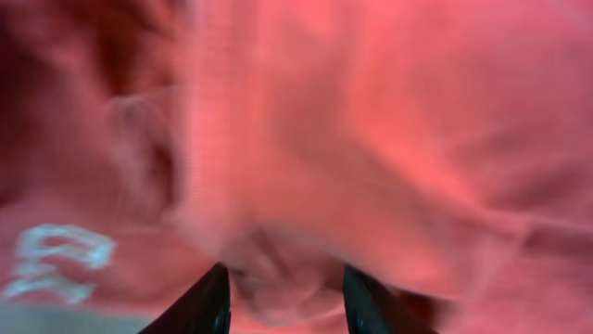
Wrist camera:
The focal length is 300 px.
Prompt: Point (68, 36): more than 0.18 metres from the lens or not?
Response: nope

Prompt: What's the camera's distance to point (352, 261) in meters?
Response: 0.107 metres

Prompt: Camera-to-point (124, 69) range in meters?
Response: 0.089 metres

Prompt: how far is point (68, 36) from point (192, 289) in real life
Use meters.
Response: 0.081 metres

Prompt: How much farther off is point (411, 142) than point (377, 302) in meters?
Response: 0.027 metres

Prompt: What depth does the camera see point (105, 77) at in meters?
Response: 0.090 metres

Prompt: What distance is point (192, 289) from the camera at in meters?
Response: 0.072 metres

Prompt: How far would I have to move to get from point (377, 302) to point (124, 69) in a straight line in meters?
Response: 0.094 metres

